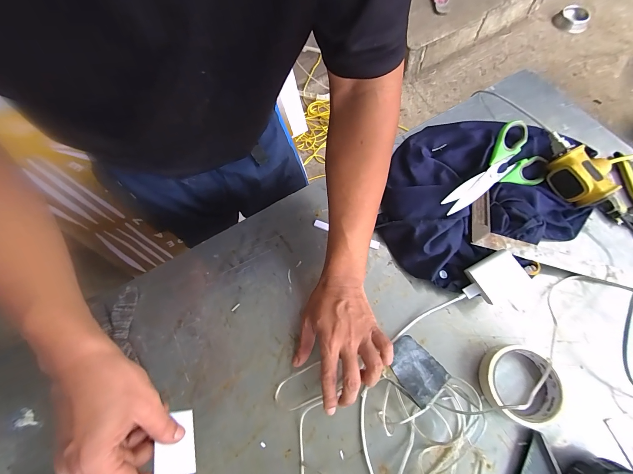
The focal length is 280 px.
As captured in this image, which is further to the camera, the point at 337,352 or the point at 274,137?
the point at 274,137

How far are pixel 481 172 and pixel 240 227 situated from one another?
385 mm

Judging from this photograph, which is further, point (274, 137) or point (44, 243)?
point (274, 137)

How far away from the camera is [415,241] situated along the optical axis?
1.293 feet

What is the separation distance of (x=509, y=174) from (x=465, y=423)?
0.358 m

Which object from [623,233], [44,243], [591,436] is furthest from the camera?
[623,233]

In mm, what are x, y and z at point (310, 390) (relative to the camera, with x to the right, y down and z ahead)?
(-8, 203, 365)

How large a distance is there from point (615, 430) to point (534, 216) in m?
0.283

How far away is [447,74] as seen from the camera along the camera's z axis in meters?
1.665

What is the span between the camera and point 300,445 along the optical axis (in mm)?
344

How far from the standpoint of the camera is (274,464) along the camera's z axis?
1.109ft

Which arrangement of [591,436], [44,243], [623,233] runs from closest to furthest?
[44,243] < [591,436] < [623,233]

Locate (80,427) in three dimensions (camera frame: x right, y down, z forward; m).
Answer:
(-0.185, 0.149, 0.215)

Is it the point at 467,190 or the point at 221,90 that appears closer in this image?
the point at 221,90

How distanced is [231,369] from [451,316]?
318 millimetres

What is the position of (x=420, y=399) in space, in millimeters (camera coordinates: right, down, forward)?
(124, 194, 330)

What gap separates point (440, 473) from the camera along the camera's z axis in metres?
0.333

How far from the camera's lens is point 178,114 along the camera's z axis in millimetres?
292

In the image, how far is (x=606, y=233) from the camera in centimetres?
44.2

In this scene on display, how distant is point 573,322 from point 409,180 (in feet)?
0.994

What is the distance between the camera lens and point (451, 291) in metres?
0.397

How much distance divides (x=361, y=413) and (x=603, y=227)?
479 millimetres

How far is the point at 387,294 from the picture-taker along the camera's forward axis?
1.327 feet
